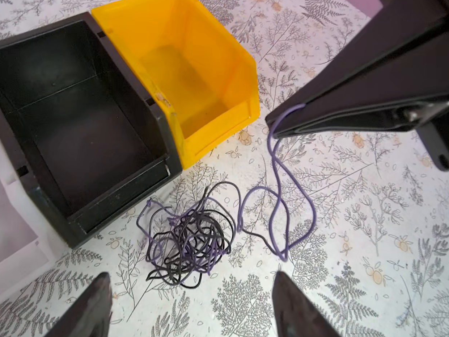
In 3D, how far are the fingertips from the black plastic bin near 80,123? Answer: 23.7 centimetres.
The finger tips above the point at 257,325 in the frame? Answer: Yes.
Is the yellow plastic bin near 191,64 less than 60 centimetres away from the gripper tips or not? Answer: Yes.
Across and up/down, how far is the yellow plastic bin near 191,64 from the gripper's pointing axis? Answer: Left 0.7 centimetres and up 2.5 centimetres.
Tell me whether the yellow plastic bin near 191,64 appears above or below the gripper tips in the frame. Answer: Above.
